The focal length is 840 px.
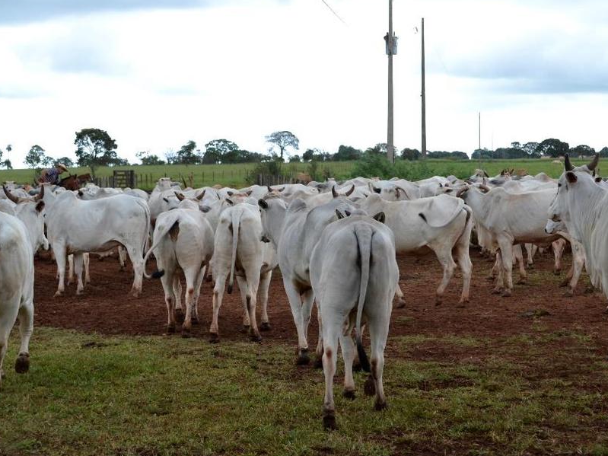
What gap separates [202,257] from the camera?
39.2ft

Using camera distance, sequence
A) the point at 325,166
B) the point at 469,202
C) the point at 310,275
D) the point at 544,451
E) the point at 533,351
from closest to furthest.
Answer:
the point at 544,451 → the point at 310,275 → the point at 533,351 → the point at 469,202 → the point at 325,166

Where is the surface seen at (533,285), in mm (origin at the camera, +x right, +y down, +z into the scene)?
(4329, 1093, 15856)

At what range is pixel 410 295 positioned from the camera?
15105mm

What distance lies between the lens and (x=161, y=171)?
238 ft

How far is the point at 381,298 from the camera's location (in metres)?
7.06

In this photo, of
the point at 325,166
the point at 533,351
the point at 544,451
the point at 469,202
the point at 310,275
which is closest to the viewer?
the point at 544,451

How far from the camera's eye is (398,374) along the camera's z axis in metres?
8.79

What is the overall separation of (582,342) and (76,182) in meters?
16.3

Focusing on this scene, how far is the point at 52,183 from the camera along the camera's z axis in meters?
22.9

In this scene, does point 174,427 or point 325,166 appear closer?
point 174,427

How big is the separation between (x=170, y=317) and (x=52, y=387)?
3.38 m

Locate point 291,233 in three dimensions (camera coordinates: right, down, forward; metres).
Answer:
(-0.13, 0.06, 9.21)

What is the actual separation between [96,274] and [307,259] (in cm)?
1109

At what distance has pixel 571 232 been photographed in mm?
10301

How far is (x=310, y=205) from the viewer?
12490mm

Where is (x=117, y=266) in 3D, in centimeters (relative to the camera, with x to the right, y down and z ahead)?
(-451, 92, 2020)

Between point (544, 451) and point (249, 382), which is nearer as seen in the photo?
point (544, 451)

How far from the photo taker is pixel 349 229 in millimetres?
7137

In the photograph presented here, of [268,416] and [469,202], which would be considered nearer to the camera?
[268,416]

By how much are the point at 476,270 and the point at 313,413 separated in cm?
1178

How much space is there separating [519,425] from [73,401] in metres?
4.08

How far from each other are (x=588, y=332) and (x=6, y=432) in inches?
291
